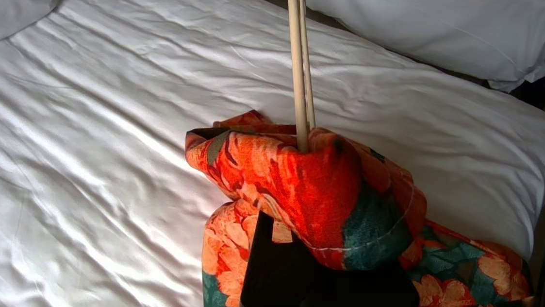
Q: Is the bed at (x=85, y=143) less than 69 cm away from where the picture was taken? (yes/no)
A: yes
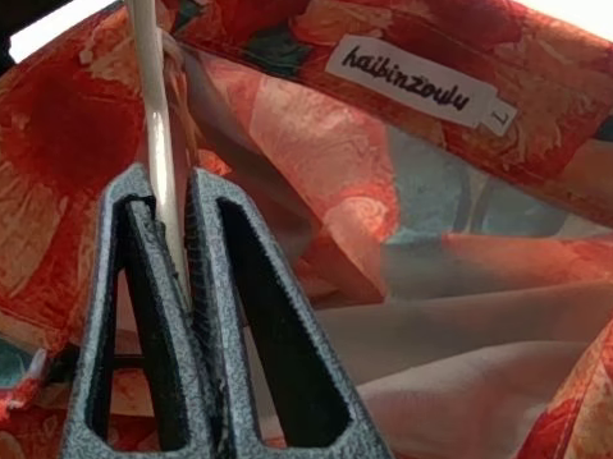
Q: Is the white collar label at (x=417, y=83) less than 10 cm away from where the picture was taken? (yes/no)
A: no
